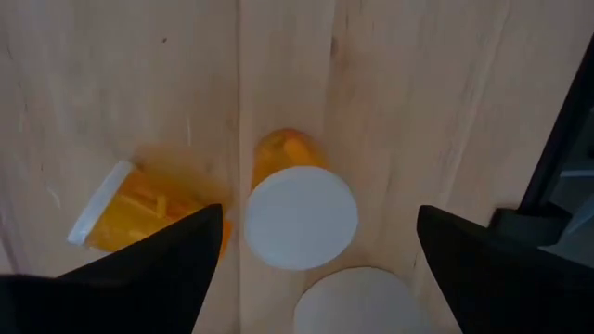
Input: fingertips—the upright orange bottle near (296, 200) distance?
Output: ~0.5 inches
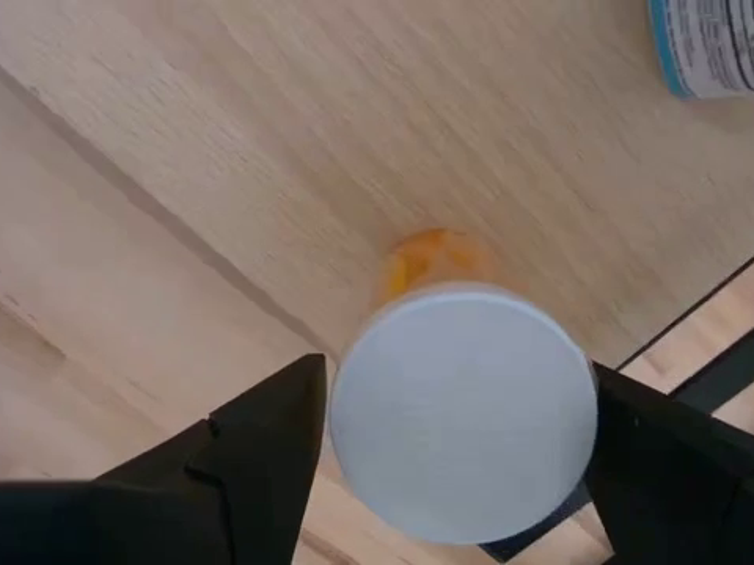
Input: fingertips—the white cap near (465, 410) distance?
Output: ~1.2 inches
